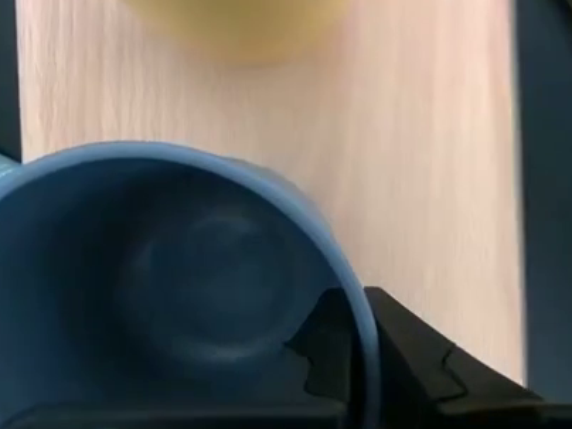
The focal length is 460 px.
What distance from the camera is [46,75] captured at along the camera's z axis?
184mm

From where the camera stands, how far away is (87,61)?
0.18 metres

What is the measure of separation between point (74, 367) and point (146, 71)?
0.11m

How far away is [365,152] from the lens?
182mm

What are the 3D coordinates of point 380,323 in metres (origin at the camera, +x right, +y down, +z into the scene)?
(0.017, 0.020, 0.083)

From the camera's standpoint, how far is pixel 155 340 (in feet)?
0.50

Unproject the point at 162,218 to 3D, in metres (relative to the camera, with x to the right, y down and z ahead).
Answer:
(-0.039, 0.001, 0.147)

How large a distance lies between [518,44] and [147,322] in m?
0.21

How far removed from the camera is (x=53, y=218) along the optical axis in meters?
0.11

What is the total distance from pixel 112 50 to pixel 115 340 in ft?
0.37

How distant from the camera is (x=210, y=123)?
7.23 inches

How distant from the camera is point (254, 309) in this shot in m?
0.16

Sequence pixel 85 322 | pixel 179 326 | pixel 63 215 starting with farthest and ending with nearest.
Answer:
pixel 179 326 → pixel 85 322 → pixel 63 215

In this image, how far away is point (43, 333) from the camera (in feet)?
0.39

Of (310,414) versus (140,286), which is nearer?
(310,414)

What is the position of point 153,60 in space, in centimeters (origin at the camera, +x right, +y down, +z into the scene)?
(-5.2, -6.1, 18.4)

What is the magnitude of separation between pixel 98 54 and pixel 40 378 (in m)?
0.12

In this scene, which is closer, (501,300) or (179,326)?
(179,326)

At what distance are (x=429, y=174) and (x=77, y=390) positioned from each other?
0.465 feet

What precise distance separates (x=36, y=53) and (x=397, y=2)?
0.14 metres

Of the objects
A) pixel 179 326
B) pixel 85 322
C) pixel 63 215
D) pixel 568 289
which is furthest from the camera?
pixel 568 289

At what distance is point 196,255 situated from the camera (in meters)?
0.15
